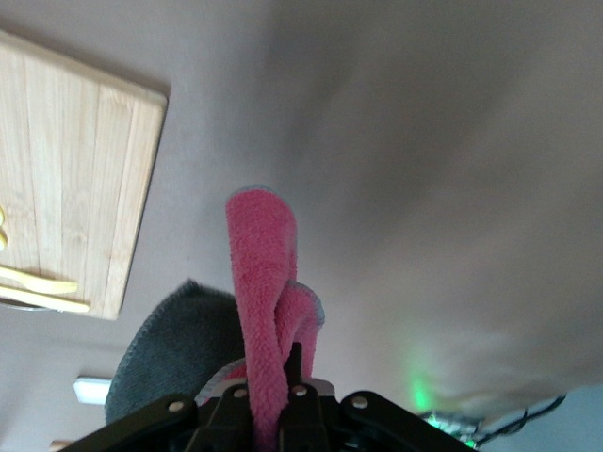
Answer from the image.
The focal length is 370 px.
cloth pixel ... x=264, y=254
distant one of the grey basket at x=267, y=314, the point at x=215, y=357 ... can't see any grey basket
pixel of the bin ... can't see any bin
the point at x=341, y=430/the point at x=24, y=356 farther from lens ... point at x=24, y=356
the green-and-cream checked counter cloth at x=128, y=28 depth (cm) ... no green-and-cream checked counter cloth in this image
